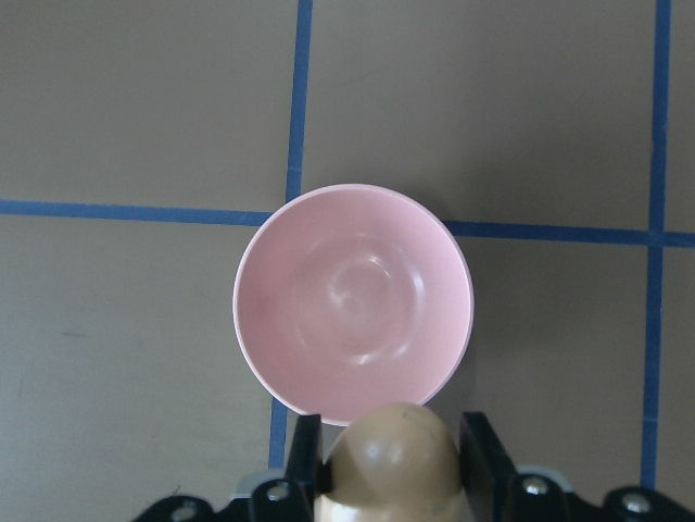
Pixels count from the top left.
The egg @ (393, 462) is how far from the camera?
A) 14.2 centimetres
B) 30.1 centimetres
A)
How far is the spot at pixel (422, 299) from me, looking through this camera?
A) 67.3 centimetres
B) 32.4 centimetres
B)
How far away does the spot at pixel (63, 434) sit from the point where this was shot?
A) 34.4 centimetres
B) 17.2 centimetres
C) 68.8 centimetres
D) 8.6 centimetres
A)
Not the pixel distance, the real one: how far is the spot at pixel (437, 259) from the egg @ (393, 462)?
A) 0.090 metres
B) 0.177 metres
B)
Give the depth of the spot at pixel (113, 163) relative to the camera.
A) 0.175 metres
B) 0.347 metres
B)
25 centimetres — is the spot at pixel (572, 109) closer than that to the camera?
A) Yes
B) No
B)
